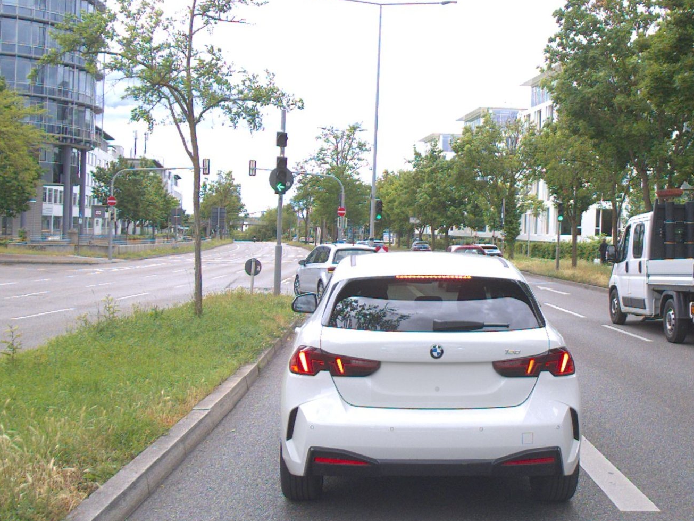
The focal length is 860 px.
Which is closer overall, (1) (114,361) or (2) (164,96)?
(1) (114,361)

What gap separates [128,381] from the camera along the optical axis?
813 centimetres

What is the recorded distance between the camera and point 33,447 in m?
5.27

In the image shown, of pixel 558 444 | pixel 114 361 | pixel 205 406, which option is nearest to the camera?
pixel 558 444

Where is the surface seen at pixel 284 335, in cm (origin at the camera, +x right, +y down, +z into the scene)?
(-96, 110, 1343)

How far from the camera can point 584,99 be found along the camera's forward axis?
29.1 meters

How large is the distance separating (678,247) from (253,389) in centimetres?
861

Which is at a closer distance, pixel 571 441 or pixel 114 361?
pixel 571 441

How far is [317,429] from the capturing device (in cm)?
456

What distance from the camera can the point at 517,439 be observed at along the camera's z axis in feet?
14.8

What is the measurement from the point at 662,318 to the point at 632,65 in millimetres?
14235

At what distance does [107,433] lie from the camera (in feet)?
19.9

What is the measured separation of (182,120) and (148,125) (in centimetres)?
126

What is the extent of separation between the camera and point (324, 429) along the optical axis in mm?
4603

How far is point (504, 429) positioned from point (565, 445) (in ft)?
1.17

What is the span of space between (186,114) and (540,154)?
25.4 metres

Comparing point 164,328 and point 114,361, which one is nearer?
point 114,361

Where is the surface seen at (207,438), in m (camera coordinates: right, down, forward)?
(-1.09, 1.33, 6.86)

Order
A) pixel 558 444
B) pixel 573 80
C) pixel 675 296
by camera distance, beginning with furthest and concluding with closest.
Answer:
pixel 573 80
pixel 675 296
pixel 558 444

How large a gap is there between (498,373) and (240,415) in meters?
3.88

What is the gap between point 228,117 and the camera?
1456 centimetres

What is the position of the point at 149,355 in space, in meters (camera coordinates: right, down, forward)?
(-2.25, 1.04, 10.06)

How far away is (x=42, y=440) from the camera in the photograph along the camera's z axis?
5.39 meters
